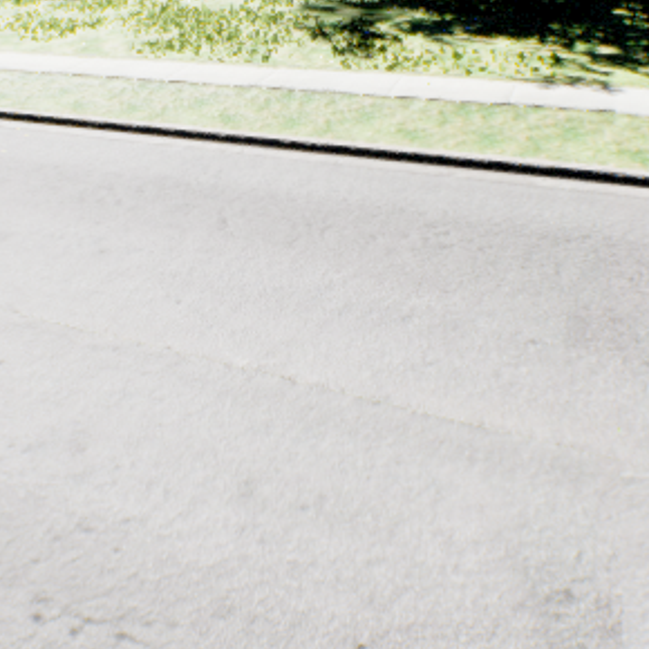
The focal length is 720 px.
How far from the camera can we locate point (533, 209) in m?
7.81

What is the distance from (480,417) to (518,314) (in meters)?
1.32

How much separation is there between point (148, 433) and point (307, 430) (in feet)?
3.62

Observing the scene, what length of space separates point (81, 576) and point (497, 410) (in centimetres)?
290

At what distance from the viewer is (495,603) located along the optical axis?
4.18 m

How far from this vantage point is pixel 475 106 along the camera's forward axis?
1020cm

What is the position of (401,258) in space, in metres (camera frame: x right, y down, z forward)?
(0.72, -0.67, 6.99)

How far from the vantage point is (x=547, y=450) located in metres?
5.03

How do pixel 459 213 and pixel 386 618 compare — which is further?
pixel 459 213

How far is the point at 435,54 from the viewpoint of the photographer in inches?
502

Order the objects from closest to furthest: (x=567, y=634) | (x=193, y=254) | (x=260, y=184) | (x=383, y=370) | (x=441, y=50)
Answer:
(x=567, y=634), (x=383, y=370), (x=193, y=254), (x=260, y=184), (x=441, y=50)

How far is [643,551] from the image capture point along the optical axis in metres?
4.45

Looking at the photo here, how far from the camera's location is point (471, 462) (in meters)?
4.95

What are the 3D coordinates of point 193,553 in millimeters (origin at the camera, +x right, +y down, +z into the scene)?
(-771, 1270, 4360)

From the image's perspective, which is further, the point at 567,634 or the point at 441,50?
the point at 441,50

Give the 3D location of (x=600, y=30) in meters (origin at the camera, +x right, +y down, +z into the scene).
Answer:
(5.42, -5.82, 13.92)

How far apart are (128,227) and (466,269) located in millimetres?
3549

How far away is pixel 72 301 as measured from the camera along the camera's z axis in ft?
21.1

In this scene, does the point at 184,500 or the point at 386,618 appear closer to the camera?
the point at 386,618

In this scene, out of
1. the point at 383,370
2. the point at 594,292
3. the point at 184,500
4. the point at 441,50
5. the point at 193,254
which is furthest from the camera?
the point at 441,50

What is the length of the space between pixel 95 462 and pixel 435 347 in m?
2.69

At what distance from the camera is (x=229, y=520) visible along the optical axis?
4.55 meters

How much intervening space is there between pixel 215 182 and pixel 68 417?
4.10 m
